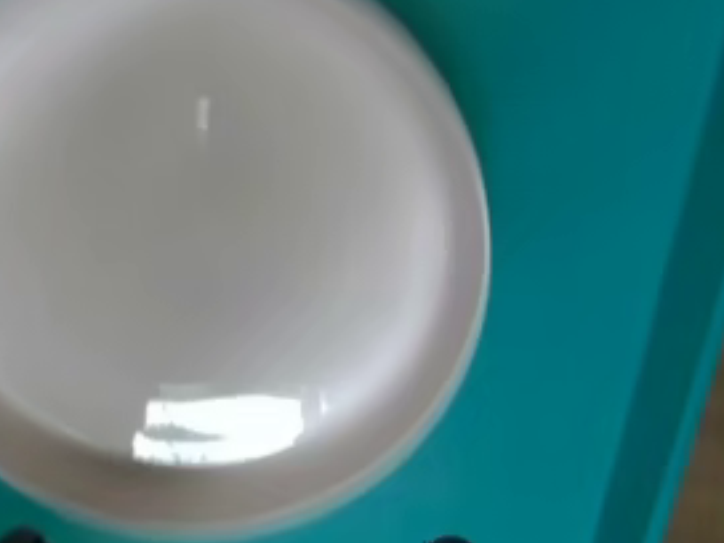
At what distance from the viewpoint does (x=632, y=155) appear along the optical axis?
0.265 m

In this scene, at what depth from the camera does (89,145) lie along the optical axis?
0.247 metres

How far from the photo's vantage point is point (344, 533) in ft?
1.003

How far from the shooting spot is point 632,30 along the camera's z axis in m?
0.252

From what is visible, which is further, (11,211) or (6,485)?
(6,485)

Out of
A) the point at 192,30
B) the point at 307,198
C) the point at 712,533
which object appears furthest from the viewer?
the point at 712,533

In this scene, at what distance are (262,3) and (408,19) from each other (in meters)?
0.042

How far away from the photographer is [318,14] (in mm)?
242

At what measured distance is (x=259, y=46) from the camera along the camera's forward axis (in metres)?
0.240

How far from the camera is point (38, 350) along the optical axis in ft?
0.878

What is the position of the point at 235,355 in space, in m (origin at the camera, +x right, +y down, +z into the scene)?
(-0.041, 0.027, 0.273)

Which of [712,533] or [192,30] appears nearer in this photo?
[192,30]

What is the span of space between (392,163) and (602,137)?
61 millimetres

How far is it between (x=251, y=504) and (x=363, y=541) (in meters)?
0.048

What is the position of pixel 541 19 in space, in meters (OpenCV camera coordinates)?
(0.049, -0.070, 0.250)

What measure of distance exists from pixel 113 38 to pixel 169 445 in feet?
0.434

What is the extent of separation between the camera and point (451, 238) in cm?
26.0

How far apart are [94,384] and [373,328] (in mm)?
92

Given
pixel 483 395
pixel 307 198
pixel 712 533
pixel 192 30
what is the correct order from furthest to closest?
pixel 712 533
pixel 483 395
pixel 307 198
pixel 192 30

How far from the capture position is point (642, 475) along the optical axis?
299mm

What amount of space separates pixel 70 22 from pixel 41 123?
0.102 feet

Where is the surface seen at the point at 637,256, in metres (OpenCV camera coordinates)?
(0.082, -0.005, 0.276)

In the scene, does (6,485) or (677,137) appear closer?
(677,137)
